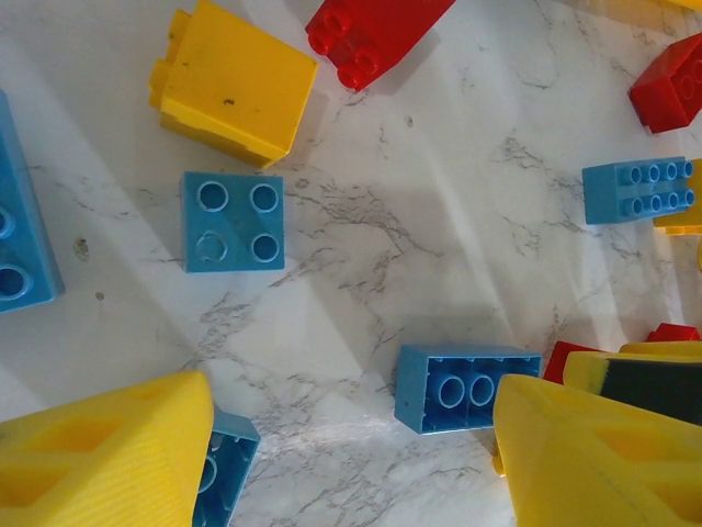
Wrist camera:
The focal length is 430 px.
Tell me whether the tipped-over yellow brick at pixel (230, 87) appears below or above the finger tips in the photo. In the photo, the tipped-over yellow brick at pixel (230, 87) is above the finger tips.
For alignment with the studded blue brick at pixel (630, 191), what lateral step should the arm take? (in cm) Should be 14.4 centimeters right.
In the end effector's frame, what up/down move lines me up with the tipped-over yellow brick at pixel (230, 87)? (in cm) You'd move 5.6 centimeters up.
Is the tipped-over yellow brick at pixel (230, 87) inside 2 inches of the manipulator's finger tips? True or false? false
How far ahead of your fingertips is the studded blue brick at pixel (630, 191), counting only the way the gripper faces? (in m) 0.147 meters more.
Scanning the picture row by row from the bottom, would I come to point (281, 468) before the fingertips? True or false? True.
